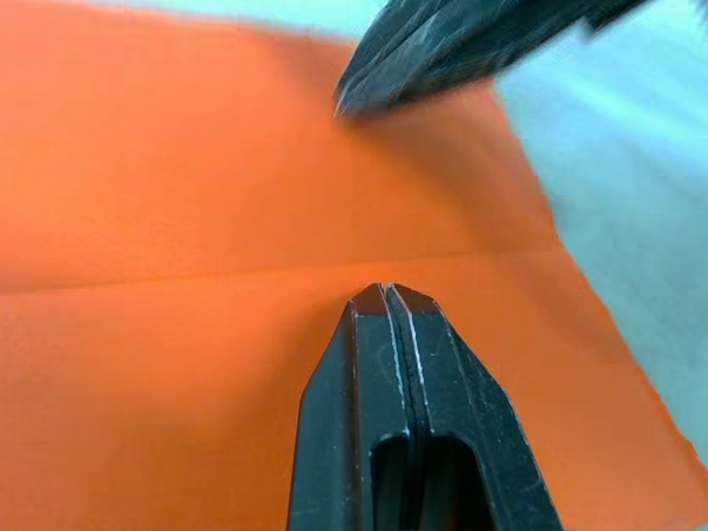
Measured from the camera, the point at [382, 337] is 0.07 m away.
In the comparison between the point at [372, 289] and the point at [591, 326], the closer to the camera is the point at [372, 289].
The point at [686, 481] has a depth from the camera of 0.10 m.
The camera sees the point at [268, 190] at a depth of 0.10 m.
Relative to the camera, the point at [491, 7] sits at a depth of 0.09 m.
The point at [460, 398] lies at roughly 0.06 m from the camera.
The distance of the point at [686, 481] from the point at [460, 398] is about 0.07 m.
